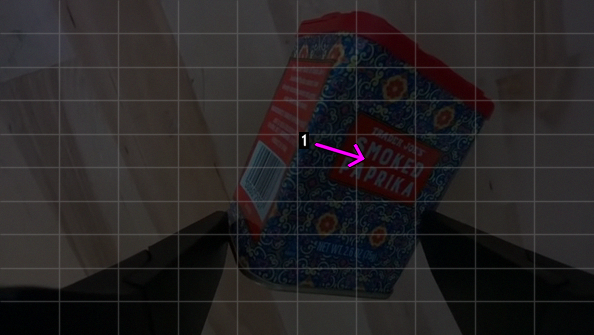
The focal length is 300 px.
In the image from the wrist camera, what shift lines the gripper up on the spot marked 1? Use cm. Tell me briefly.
Go 1 centimeter to the right and 3 centimeters up.

